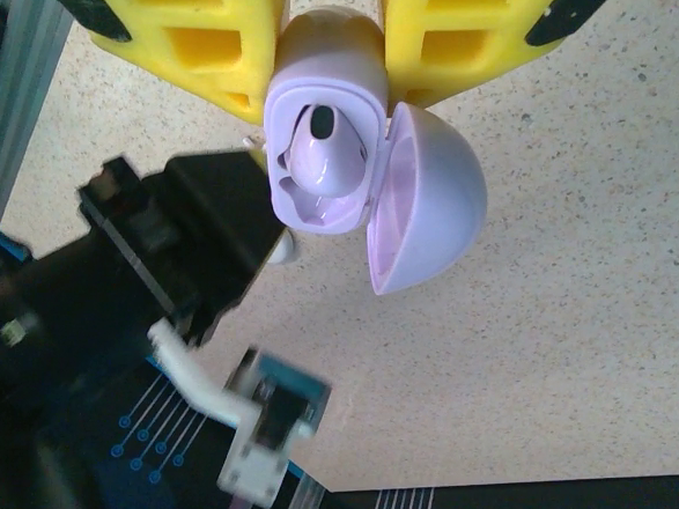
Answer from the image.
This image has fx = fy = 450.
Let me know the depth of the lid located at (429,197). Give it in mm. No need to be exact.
Approximately 65 mm.
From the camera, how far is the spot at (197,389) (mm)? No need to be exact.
Approximately 167 mm.
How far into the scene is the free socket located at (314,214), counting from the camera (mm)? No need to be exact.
Approximately 96 mm.
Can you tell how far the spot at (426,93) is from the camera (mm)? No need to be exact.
Approximately 77 mm.
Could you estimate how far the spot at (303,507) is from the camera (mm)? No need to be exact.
Approximately 824 mm.
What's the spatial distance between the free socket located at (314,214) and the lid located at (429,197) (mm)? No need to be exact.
Approximately 36 mm.
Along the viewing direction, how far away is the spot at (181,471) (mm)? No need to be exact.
Approximately 734 mm.
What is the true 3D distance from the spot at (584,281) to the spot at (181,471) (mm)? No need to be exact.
Approximately 681 mm.
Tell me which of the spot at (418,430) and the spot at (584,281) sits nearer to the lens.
The spot at (584,281).
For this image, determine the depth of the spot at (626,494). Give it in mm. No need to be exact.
Approximately 492 mm.
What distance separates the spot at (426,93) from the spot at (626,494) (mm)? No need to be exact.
Approximately 591 mm.
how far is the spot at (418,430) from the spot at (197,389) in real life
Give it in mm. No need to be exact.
Approximately 484 mm.
